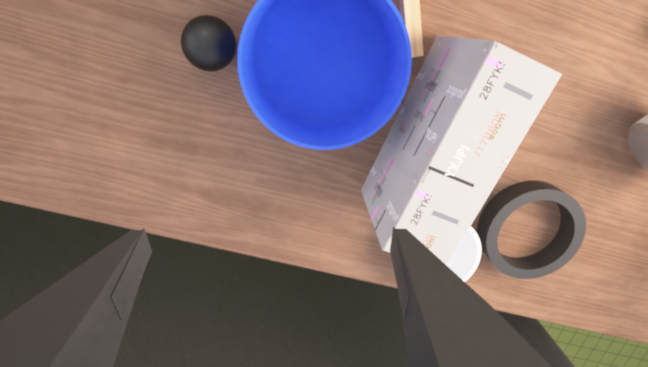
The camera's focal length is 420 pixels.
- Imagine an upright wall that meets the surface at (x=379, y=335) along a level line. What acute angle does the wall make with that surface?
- around 0°
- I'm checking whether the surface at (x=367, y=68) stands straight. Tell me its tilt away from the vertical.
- around 90°
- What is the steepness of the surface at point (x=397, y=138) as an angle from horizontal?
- around 90°
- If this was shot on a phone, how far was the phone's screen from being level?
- around 21°
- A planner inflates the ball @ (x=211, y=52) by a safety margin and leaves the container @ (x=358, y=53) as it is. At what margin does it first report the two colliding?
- around 0.3 inches
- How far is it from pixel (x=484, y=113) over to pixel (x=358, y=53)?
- around 5.3 inches
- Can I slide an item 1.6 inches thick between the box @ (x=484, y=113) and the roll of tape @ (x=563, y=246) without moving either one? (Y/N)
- Y
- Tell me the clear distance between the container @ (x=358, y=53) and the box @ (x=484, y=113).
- around 0.9 inches
